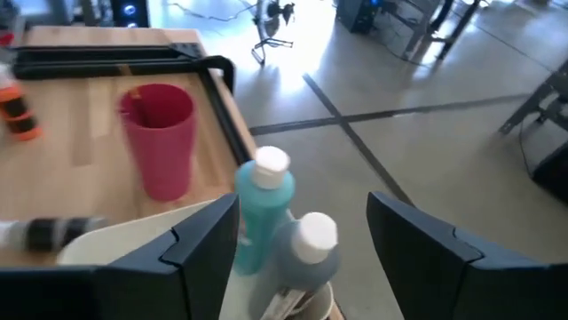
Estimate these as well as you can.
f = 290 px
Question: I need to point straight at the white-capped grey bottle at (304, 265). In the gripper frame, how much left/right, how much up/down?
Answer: right by 4 mm / down by 76 mm

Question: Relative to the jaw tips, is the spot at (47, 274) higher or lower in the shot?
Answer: lower

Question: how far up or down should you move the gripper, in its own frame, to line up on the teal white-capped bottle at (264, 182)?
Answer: down by 41 mm

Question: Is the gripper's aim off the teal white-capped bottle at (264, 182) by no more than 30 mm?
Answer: no

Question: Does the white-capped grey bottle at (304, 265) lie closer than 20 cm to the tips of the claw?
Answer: yes

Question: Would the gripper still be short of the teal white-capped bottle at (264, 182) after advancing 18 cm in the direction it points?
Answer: no

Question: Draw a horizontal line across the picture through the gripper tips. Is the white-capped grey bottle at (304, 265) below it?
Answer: yes

